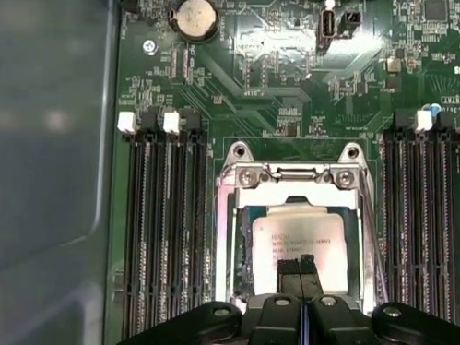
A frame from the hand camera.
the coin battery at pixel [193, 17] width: 2.2 cm
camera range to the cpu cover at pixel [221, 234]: 17.4 cm
